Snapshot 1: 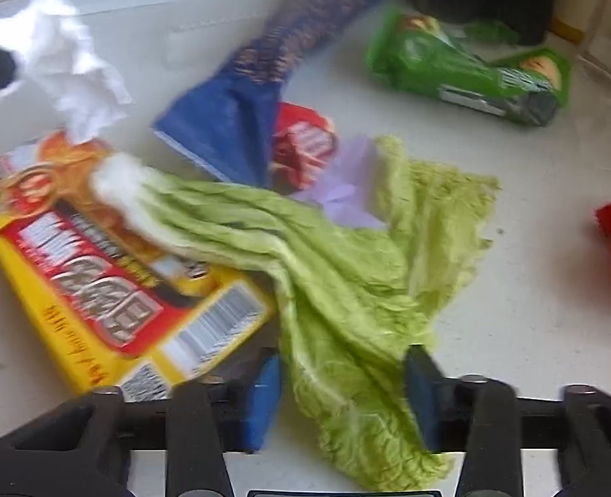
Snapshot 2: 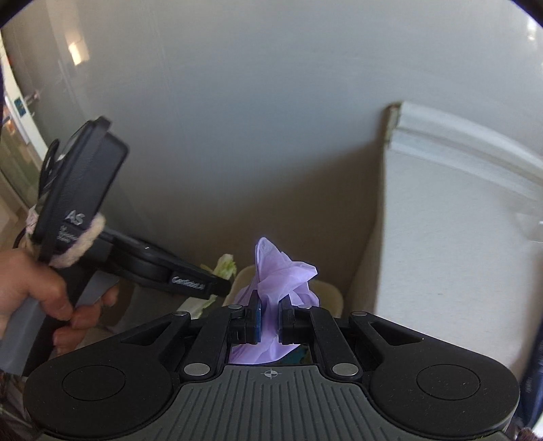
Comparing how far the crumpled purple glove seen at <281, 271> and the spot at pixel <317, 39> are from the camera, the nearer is the crumpled purple glove seen at <281, 271>.
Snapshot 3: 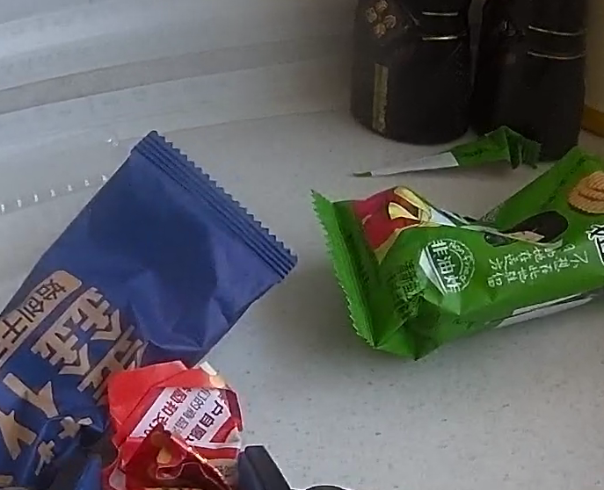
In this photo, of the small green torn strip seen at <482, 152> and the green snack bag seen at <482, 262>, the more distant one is the small green torn strip.
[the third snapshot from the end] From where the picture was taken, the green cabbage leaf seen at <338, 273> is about 18.2 cm away.
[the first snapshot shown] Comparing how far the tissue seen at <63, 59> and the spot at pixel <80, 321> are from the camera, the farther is the tissue seen at <63, 59>.
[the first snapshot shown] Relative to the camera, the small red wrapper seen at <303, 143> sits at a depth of 23.0 cm.
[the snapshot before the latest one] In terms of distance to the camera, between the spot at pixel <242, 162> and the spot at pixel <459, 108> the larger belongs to the spot at pixel <242, 162>.
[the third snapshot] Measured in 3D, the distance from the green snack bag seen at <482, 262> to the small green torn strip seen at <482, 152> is 11.1 cm.
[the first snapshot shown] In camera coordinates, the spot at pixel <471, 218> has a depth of 22.8 cm.
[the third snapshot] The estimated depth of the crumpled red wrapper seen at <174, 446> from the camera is 12.0 cm.
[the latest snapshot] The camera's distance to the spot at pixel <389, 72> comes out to 29.1 cm.
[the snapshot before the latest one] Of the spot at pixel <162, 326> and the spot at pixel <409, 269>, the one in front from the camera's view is the spot at pixel <162, 326>.
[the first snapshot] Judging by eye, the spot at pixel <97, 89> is 21.3 cm from the camera.
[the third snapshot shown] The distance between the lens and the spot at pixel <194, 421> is 12.8 cm.
